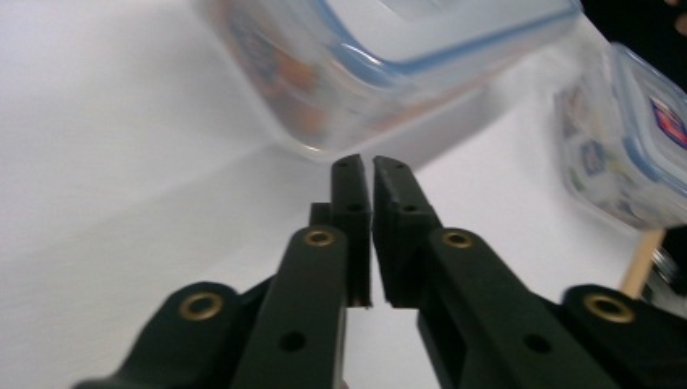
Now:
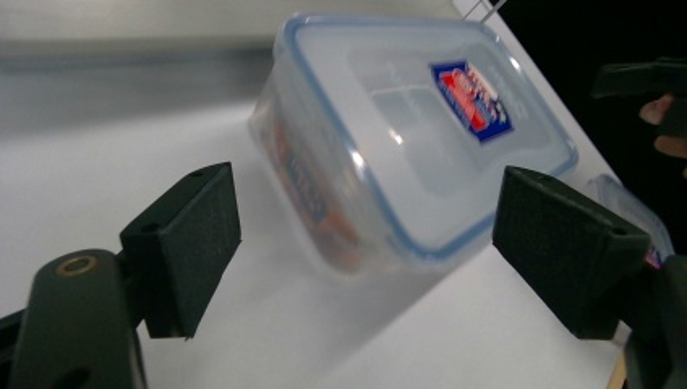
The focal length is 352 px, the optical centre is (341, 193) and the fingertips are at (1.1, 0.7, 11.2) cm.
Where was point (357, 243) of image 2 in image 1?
[312, 87]
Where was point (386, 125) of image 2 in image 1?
out of view
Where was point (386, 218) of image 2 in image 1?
[324, 19]
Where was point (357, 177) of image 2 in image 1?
out of view
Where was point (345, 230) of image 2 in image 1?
[297, 76]
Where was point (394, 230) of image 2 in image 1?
[334, 31]
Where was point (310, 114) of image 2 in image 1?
out of view
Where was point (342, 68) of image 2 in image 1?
out of view
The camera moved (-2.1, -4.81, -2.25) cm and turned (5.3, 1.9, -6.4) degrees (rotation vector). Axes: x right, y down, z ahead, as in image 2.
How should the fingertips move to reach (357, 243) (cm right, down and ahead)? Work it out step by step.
In image 1: (312, 87)
Lens distortion: small
Without the rotation = (312, 87) rotated by (-5.3, -1.9, 6.4) degrees = (311, 118)
Parallax in y = 118 - 243 = -125 px
Pixels from centre = 118 - 193 = -75 px
Depth = (focal length * move down - pixels from centre * move ahead) / parallax = (352 * (-4.81) - (-75) * (-2.25)) / (-125) = (-1693.12 - 168.75) / (-125) = -1861.87 / (-125) = 14.9 cm
Right of the camera = (x - centre x) * depth / focal length = (357 - 341) * 14.9 / 352 = 0.7 cm
Down from the camera = (y - centre y) * depth / focal length = (243 - 193) * 14.9 / 352 = 2.1 cm
Offset = (right, down, depth) - fingertips = (0.7, 2.1, 14.9) - (1.1, 0.7, 11.2) = (-0.4, 1.4, 3.7) cm
If I closed now, would that point be between the fingertips? no
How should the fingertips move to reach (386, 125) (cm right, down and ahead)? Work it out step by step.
In image 1: out of view, so can't triangulate
Estimated depth: about 14.7 cm
Right of the camera = (x - centre x) * depth / focal length = (386 - 341) * 14.7 / 352 = 1.9 cm
Down from the camera = (y - centre y) * depth / focal length = (125 - 193) * 14.7 / 352 = -2.8 cm
Offset = (right, down, depth) - fingertips = (1.9, -2.8, 14.7) - (1.1, 0.7, 11.2) = (0.8, -3.5, 3.5) cm
If I closed now, would that point be between the fingertips? no
